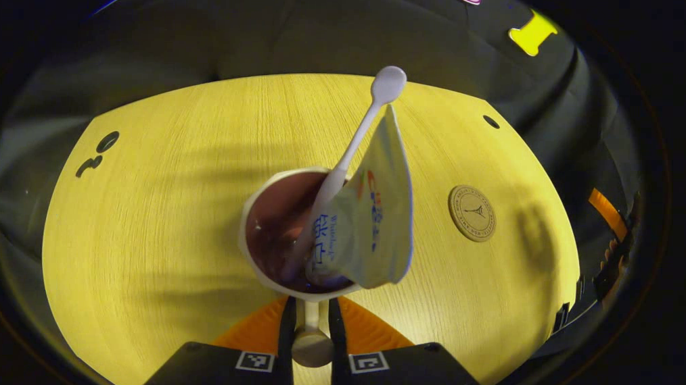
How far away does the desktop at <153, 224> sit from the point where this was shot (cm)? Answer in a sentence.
The estimated depth of the desktop at <153, 224> from the camera is 15.9 cm.
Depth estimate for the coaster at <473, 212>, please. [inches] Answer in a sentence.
The coaster at <473, 212> appears at a camera distance of 10.3 in.
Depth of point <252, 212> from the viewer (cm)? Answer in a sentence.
The depth of point <252, 212> is 11.2 cm.
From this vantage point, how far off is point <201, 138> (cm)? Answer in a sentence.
Relative to the camera, point <201, 138> sits at a depth of 23.2 cm.
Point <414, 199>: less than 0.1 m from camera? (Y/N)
N
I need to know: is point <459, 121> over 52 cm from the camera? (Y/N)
N
